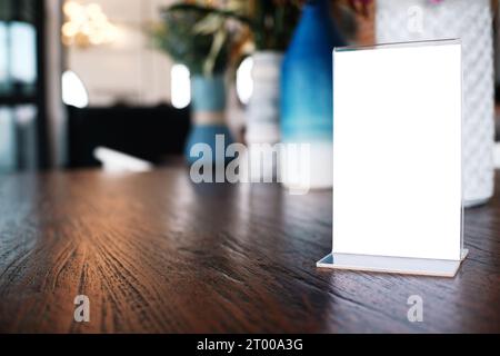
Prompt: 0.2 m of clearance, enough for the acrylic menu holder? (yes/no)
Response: yes

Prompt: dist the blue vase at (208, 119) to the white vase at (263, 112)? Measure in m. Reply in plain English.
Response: It's about 0.33 m.

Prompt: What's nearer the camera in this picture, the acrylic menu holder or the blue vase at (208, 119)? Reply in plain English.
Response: The acrylic menu holder is nearer.

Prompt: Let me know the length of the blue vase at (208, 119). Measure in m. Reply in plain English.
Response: Somewhere around 0.15 m.

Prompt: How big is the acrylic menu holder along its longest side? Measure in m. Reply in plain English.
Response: Looks like 0.18 m.

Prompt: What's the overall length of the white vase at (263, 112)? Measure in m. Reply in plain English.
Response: 0.18 m.

